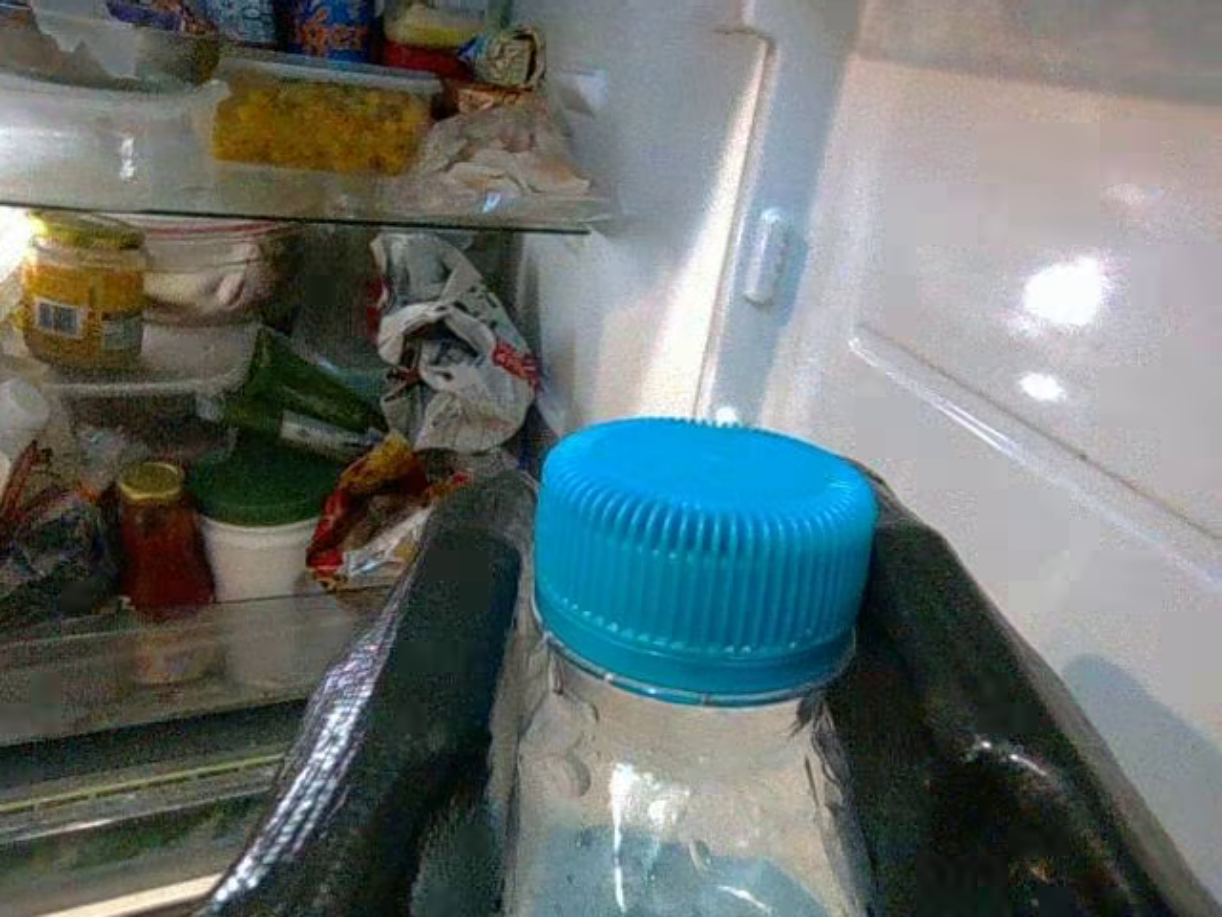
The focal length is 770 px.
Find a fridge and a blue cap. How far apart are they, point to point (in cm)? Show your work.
Fridge: at (909, 234), depth ≈ 23.3 cm
Blue cap: at (701, 553), depth ≈ 6.0 cm
Gap in the image plane ≈ 11.1 cm
Depth gap = 23.3 - 6.0 = 17.3 cm
Total distance = √(gap in the image plane² + depth gap²) = √(11.1² + 17.3²) = 20.6 cm
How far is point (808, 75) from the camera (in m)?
0.263
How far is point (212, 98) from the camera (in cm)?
41.7
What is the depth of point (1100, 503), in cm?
18.0
